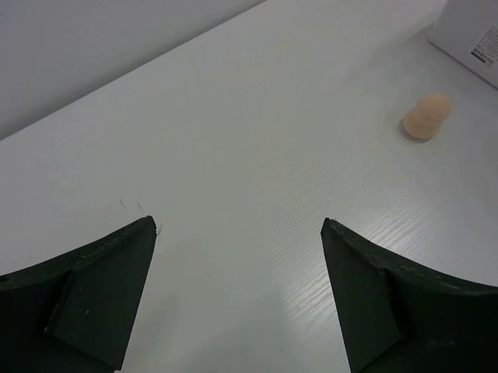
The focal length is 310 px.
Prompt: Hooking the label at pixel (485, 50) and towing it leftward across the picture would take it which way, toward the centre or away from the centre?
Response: Toward the centre

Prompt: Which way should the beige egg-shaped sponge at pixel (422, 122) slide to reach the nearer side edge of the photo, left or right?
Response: Right

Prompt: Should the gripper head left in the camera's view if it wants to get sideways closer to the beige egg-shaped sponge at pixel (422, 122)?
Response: No

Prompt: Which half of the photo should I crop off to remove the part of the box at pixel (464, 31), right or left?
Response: Right

